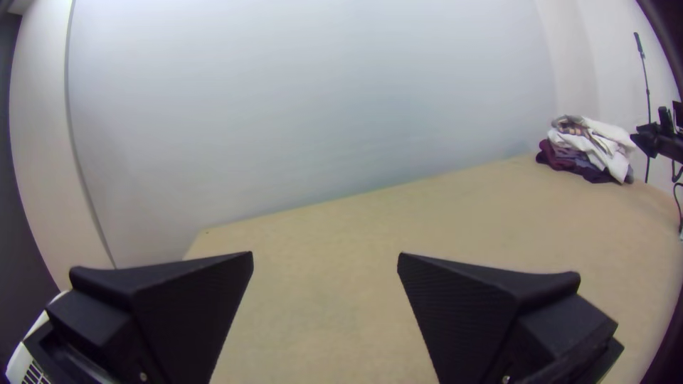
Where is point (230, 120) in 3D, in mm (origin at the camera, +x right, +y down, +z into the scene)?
(-212, -173, 511)

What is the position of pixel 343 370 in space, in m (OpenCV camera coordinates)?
(0.016, 0.143, 0.166)

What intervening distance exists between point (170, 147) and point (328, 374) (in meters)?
0.57

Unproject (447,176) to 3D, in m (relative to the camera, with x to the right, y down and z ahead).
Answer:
(0.291, -0.048, 0.530)

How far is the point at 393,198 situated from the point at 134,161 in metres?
0.63

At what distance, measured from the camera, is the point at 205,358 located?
0.06 m

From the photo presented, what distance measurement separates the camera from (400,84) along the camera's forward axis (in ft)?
1.81

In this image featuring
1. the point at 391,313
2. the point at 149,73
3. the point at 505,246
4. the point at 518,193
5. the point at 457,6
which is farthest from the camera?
the point at 457,6

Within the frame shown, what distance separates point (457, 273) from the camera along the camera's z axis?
6.5 centimetres

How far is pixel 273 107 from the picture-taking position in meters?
0.52

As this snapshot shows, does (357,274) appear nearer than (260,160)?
Yes

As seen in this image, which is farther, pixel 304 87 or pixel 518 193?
pixel 304 87

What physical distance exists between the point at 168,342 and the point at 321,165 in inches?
21.52

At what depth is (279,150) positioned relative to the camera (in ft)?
1.81

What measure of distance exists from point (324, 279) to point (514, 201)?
0.37 metres

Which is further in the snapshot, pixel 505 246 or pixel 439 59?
pixel 439 59

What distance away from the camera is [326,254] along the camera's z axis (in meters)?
0.33

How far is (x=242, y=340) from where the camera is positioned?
20.5cm

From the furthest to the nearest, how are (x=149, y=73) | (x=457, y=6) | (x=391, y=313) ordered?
(x=457, y=6), (x=149, y=73), (x=391, y=313)

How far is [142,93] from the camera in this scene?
17.38 inches

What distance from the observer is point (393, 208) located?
42.8 centimetres

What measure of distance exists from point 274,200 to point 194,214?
212mm

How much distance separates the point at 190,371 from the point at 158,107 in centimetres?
60.6
